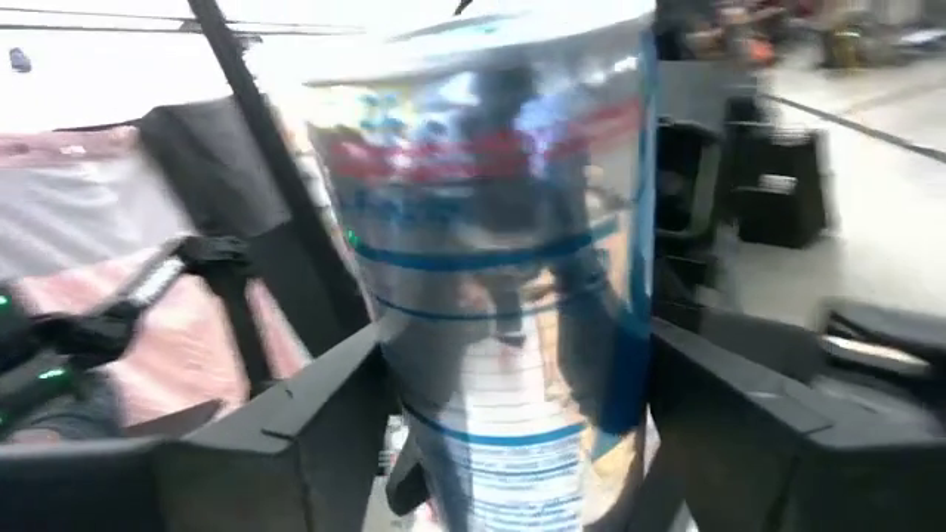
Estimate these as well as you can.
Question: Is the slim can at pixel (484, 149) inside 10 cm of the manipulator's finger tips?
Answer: Yes.

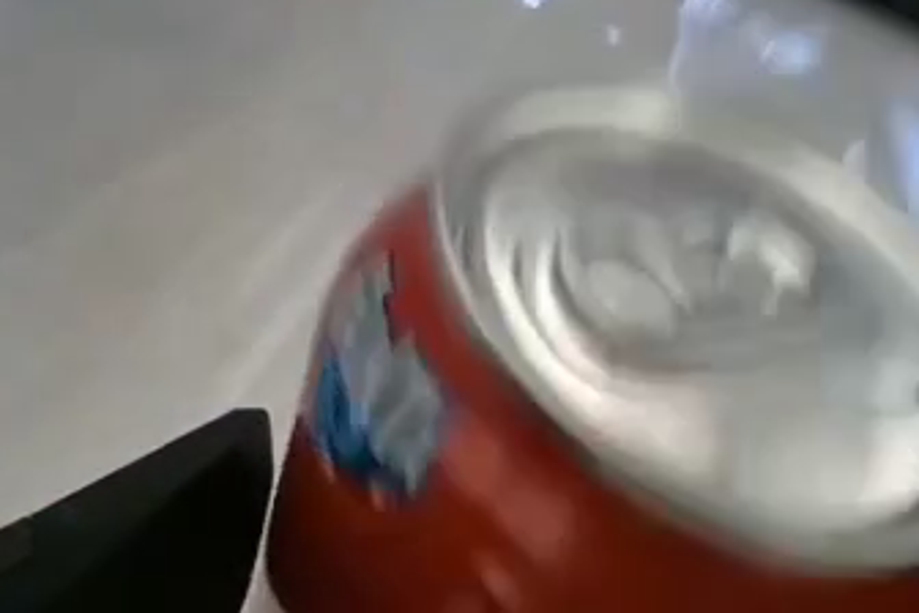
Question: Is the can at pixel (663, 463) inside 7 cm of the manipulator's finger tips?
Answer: Yes.

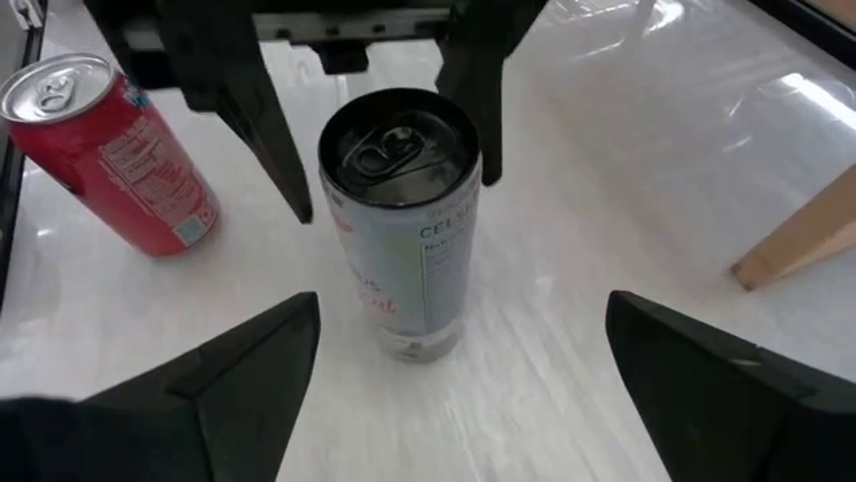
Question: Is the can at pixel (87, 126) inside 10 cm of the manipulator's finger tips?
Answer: No.

